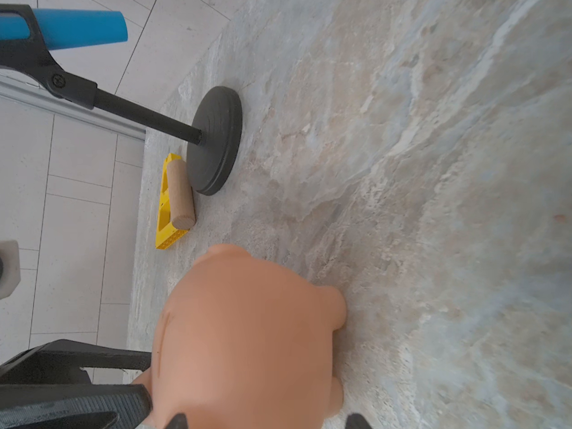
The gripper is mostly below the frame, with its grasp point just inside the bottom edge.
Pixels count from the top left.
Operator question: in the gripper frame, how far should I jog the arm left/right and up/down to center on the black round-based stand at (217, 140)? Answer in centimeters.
Left 5.7 centimeters and up 4.2 centimeters
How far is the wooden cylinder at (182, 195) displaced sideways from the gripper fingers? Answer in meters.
Left 0.112 meters
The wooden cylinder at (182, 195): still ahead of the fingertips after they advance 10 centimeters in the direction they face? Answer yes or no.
Yes
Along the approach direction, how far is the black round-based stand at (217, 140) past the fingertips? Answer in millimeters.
Approximately 288 millimeters
